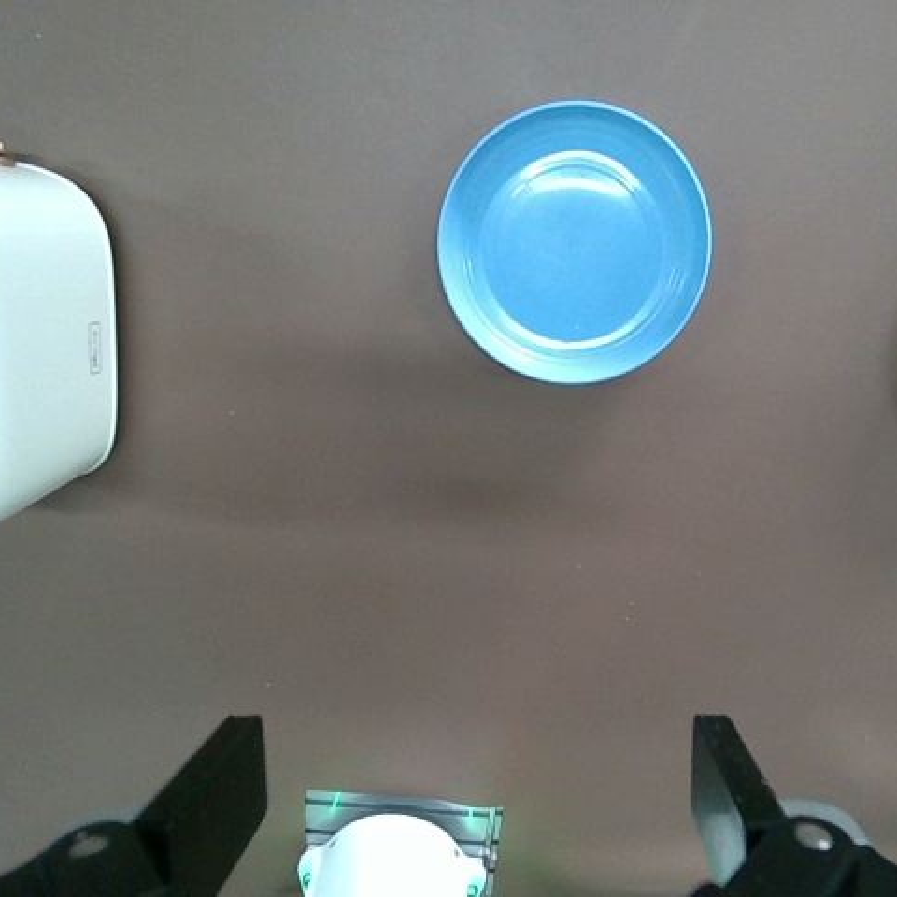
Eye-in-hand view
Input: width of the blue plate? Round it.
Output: 20 centimetres
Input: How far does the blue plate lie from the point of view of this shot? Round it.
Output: 54 centimetres
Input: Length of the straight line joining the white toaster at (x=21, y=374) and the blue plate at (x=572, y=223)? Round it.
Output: 38 centimetres
